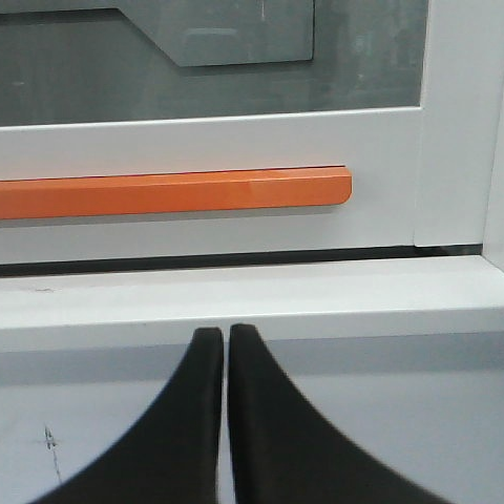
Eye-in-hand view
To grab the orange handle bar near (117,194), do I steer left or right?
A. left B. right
A.

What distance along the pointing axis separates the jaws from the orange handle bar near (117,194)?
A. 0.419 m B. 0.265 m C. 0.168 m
B.

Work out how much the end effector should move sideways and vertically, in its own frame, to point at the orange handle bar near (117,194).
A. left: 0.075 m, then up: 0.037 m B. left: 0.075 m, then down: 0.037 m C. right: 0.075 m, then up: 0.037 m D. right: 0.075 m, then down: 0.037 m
B.

